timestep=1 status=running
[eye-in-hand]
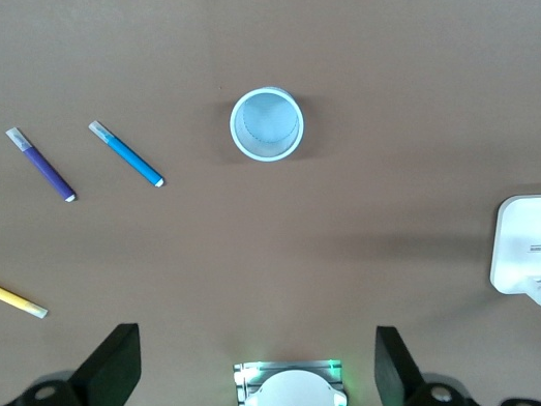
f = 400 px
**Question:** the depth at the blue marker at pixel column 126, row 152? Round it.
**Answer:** 61 cm

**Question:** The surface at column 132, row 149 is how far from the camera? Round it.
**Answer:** 61 cm

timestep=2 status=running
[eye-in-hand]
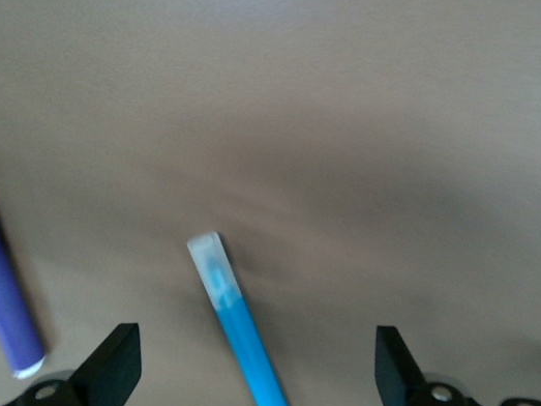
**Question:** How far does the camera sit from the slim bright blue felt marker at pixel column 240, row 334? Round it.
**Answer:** 21 cm

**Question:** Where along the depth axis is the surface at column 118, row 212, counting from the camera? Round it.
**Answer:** 19 cm

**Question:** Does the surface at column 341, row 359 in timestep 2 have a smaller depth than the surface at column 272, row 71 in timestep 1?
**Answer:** yes

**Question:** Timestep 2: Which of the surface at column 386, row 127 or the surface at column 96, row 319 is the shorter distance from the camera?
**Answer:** the surface at column 386, row 127

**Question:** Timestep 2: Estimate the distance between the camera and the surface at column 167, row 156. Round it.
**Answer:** 18 cm

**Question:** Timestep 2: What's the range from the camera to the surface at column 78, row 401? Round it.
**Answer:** 11 cm

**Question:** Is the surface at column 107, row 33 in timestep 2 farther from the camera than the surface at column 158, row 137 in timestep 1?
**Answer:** no

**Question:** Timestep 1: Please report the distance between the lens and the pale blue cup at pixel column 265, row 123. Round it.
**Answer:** 58 cm

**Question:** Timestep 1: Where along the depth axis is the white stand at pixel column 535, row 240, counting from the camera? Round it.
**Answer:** 61 cm

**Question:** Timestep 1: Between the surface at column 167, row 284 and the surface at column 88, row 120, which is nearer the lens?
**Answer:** the surface at column 88, row 120

